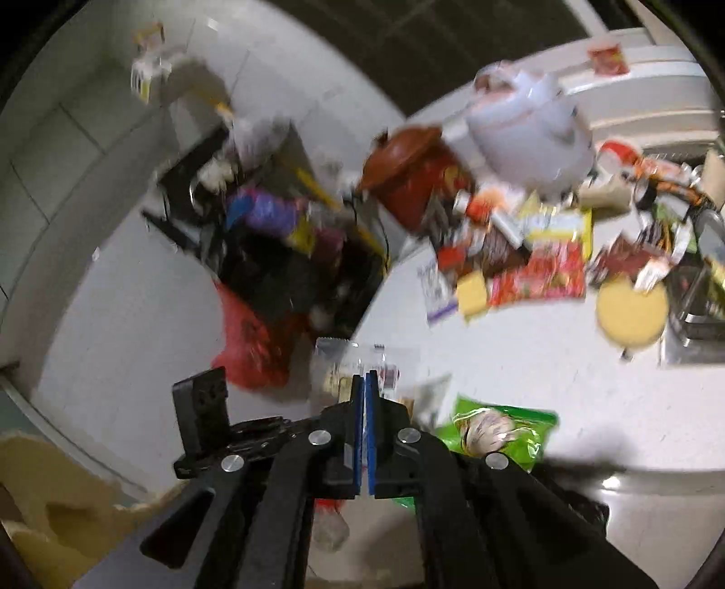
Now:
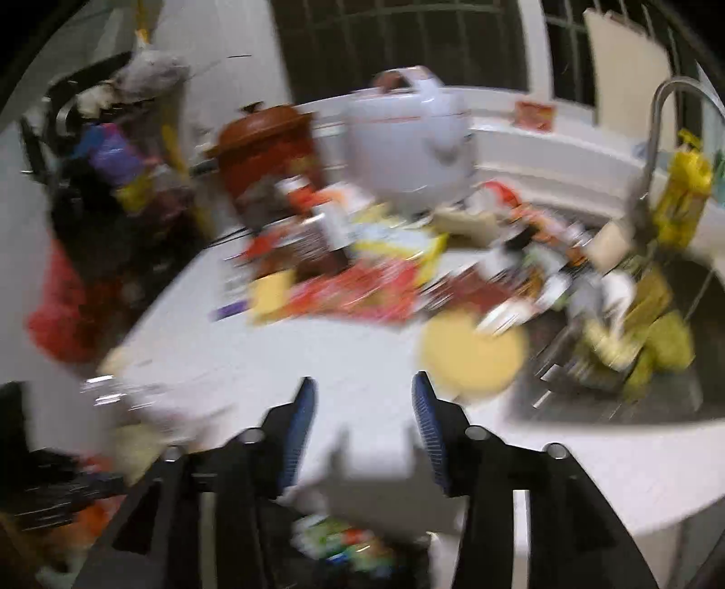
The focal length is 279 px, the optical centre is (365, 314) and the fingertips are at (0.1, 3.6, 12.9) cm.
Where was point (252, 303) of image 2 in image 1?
[457, 304]
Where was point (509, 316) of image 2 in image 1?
[653, 272]
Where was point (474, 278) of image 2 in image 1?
[623, 245]
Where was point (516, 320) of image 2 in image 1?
[659, 275]
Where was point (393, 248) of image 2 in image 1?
[557, 233]
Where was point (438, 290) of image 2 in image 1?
[600, 263]
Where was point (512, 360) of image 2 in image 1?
[661, 310]
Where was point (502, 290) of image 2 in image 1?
[646, 250]
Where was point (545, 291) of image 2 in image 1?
[676, 242]
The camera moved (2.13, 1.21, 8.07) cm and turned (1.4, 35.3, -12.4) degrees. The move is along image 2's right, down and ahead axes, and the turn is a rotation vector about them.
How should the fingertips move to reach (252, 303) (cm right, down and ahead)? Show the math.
Same point in image 1: (457, 304)
Lens distortion: too large to triangulate
Depth ~ 29.8 cm
Right of the camera ~ -12.8 cm
Down from the camera ~ -1.2 cm
From the fingertips = (right, down, depth) - fingertips = (-12.8, -1.2, 29.8) - (0.1, 3.6, 12.9) = (-12.9, -4.8, 16.9) cm
Between the fingers? no
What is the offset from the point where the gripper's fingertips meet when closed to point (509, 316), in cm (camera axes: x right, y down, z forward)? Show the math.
Same point in image 1: (653, 272)
Lens distortion: too large to triangulate
Depth ~ 21.7 cm
Right of the camera ~ 12.4 cm
Down from the camera ~ 0.2 cm
From the fingertips = (right, down, depth) - fingertips = (12.4, 0.2, 21.7) - (0.1, 3.6, 12.9) = (12.3, -3.4, 8.8) cm
Between the fingers? no
